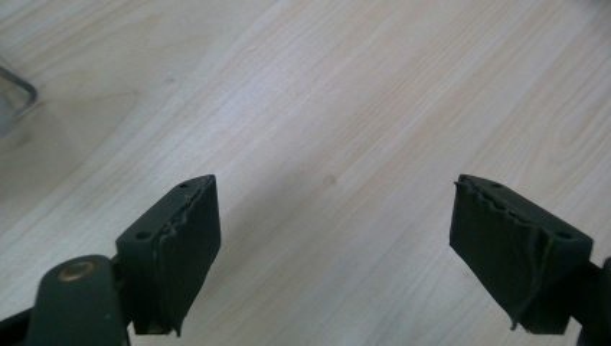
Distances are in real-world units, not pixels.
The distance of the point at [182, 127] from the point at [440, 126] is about 4.9 inches.
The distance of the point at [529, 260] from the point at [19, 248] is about 6.6 inches.
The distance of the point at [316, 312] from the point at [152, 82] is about 4.9 inches.
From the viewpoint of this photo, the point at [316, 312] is 5.4 inches away.
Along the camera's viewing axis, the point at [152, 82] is 5.4 inches out.
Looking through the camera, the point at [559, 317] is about 2.6 inches away.
